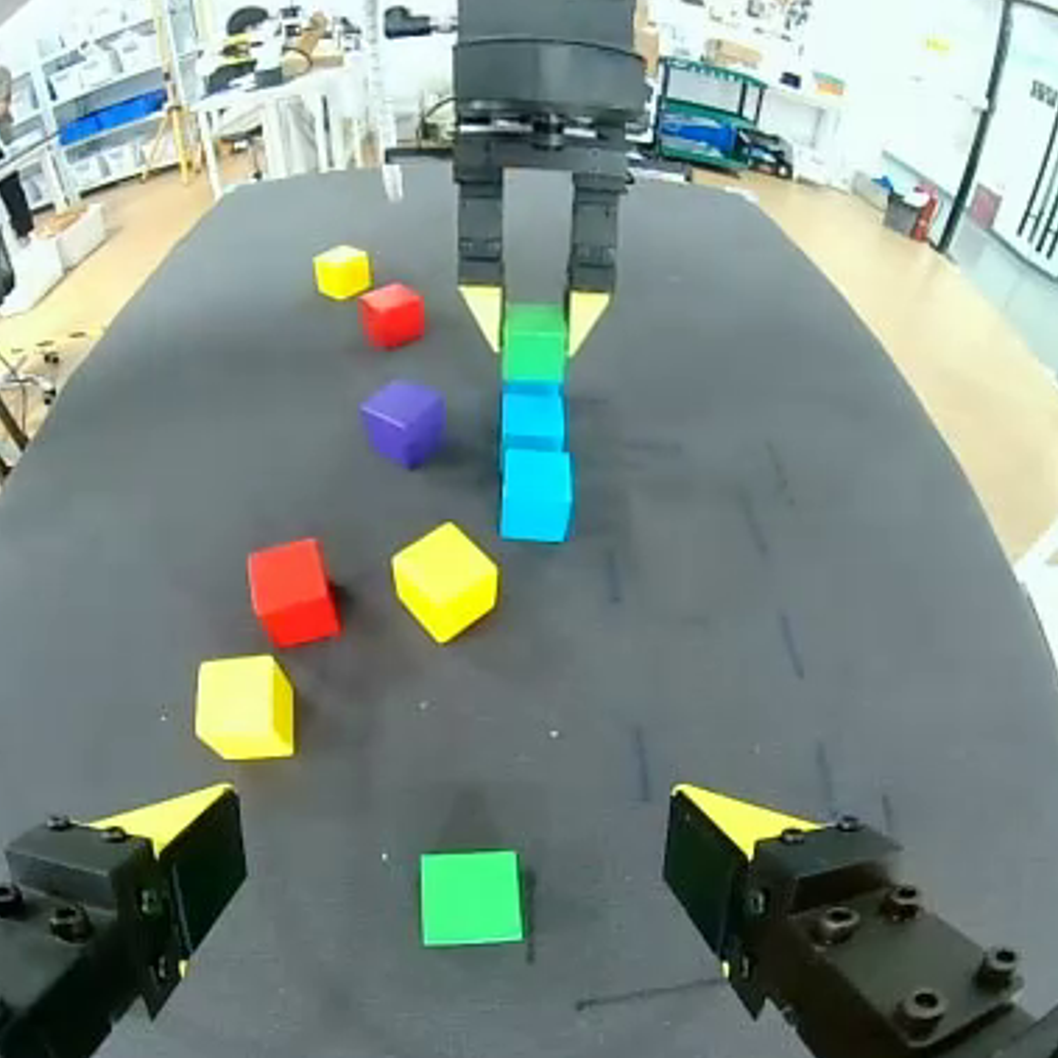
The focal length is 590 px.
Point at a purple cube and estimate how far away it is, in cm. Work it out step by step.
Location: (406, 414)
Edges: (376, 390), (434, 448)
Apparent size = sqrt((434 - 376)**2 + (448 - 390)**2) = 82 px
Physical size ~ 4.2 cm
Distance = focal length * physical size / apparent size = 590 * 4.2 / 82 = 30.2 cm
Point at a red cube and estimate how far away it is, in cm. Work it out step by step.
Location: (286, 579)
Edges: (279, 545), (303, 642)
Apparent size = sqrt((303 - 279)**2 + (642 - 545)**2) = 100 px
Physical size ~ 4.2 cm
Distance = focal length * physical size / apparent size = 590 * 4.2 / 100 = 24.8 cm
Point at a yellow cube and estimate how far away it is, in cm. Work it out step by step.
Location: (442, 573)
Edges: (413, 543), (479, 618)
Apparent size = sqrt((479 - 413)**2 + (618 - 543)**2) = 100 px
Physical size ~ 4.1 cm
Distance = focal length * physical size / apparent size = 590 * 4.1 / 100 = 24.2 cm
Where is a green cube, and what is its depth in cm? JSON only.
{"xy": [467, 886], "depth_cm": 16.6}
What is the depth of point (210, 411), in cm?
33.1
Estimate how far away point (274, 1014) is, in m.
0.162
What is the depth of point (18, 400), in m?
1.511
